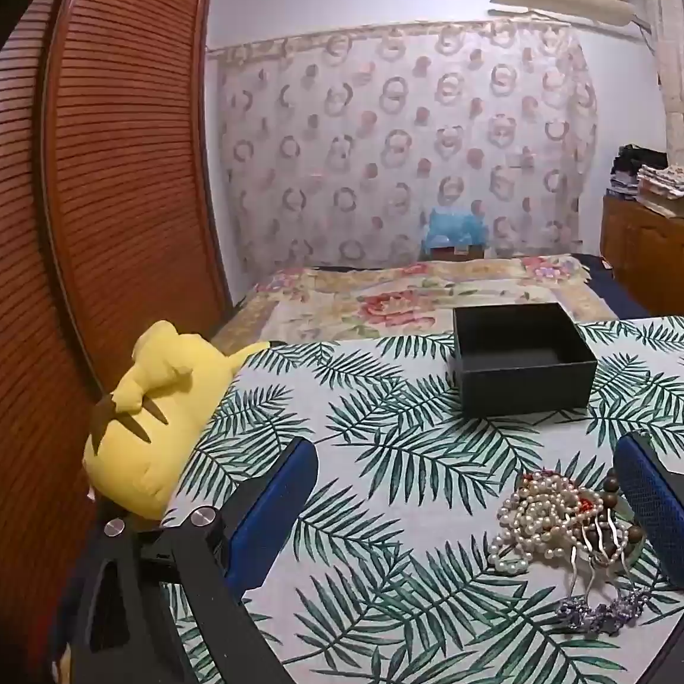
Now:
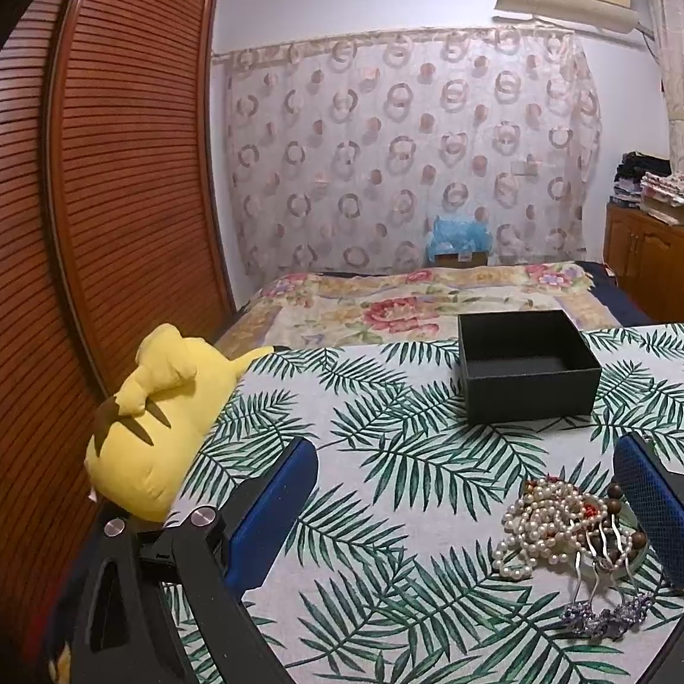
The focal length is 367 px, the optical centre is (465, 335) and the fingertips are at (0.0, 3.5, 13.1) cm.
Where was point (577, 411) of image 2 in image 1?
[573, 404]
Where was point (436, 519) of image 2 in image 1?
[432, 514]
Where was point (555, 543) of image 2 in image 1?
[551, 538]
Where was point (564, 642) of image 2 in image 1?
[560, 637]
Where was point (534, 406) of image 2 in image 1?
[529, 400]
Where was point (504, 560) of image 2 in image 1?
[500, 554]
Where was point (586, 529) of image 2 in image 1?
[581, 523]
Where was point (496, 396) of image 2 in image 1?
[491, 389]
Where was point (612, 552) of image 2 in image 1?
[608, 546]
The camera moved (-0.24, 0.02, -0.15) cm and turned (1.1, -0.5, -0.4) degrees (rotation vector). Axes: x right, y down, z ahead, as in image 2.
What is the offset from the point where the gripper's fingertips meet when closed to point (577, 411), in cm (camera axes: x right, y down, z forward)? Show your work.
Same point in image 1: (573, 404)
Lens distortion: small
Corrected for the turn = (573, 404) rotated by (-1.1, 0.5, 0.4) degrees = (576, 412)
Parallax in x = 576 - 577 = -1 px, too small to triangulate
Depth ≈ 34.8 cm
Right of the camera ≈ 11.1 cm
Down from the camera ≈ 7.6 cm
From the fingertips = (right, down, depth) - fingertips = (11.1, 7.6, 34.8) - (0.0, 3.5, 13.1) = (11.1, 4.1, 21.7) cm
Between the fingers? no
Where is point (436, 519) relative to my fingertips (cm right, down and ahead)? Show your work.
Same point in image 1: (432, 514)
Lens distortion: too large to triangulate
Depth ≈ 25.1 cm
Right of the camera ≈ -2.2 cm
Down from the camera ≈ 13.9 cm
From the fingertips = (right, down, depth) - fingertips = (-2.2, 13.9, 25.1) - (0.0, 3.5, 13.1) = (-2.2, 10.4, 12.0) cm
Between the fingers? no
